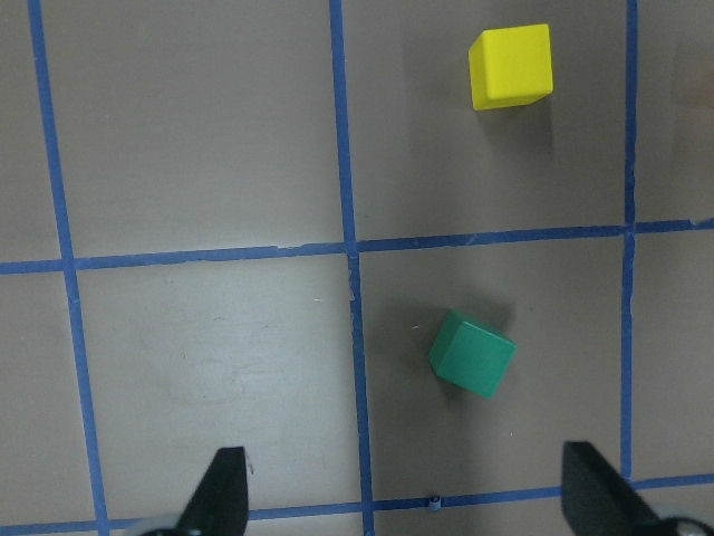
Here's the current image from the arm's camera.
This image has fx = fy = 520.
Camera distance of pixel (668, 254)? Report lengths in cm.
44.9

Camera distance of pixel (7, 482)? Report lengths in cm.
45.4

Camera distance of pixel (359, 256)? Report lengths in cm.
43.9

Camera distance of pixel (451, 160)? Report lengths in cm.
43.1

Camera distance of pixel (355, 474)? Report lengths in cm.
46.5

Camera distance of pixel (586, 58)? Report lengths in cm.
42.4

